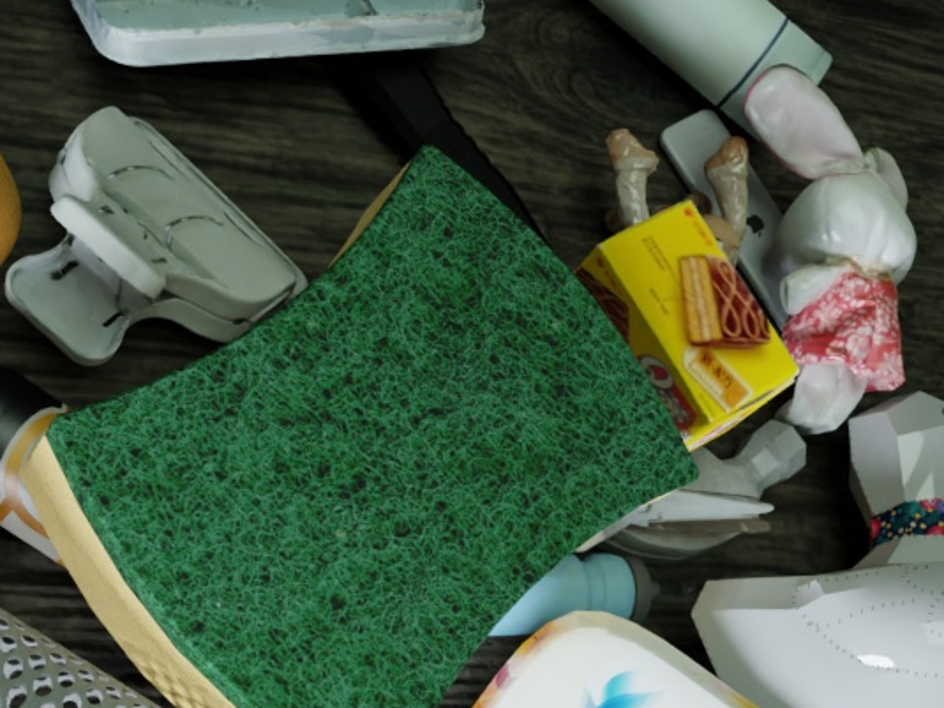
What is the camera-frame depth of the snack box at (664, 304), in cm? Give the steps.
Edges: (631, 225), (751, 415)
Real size across the view ≈ 11.3 cm
Size in the image = √((751 - 631)² + (415 - 225)²) = 225 px
Focal length ≈ 1620 px
Distance = focal length · real size / size in the image = 1620 · 11.3 / 225 = 81.4 cm
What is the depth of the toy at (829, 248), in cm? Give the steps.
Edges: (789, 66), (836, 429)
Real size across the view ≈ 20.7 cm
Size in the image = √((836 - 789)² + (429 - 66)²) = 366 px
Distance = focal length · real size / size in the image = 1620 · 20.7 / 366 = 91.6 cm
